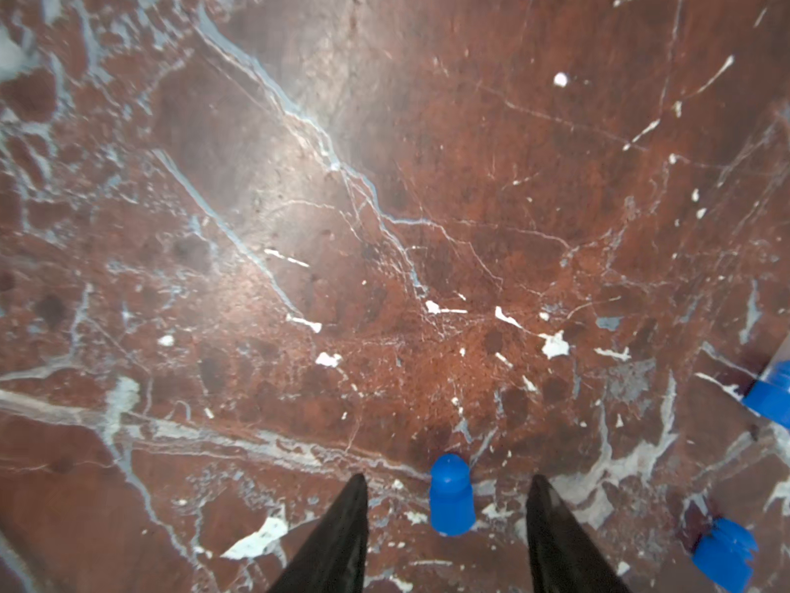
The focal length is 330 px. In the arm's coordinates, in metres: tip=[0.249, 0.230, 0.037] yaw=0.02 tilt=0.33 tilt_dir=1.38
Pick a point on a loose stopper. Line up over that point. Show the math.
Loose stopper: at (450, 500)
Where the gripper would land: (440, 431)
Error right in the image ≈ 0.003 m
Error up in the image ≈ -0.018 m
Image right, in the arm's axes = (cos(yaw), sin(yaw)) = (cos(0.02), sin(0.02)) = (1.000, 0.020)
Image up, in the arm's axes = (-sin(yaw), cos(yaw)) = (-0.020, 1.000)
Move = error right × image right + error up × image up = 0.003 × (1.000, 0.020) + (-0.018) × (-0.020, 1.000) = (0.003, -0.018) m
Target = tip + move = (0.249, 0.230) + (0.003, -0.018) = (0.252, 0.212) m
Length of the move = √(0.003² + (-0.018)²) = 0.018 m
Lined up before the move (within 0.02 m)? 0.018 < 0.02, so yes
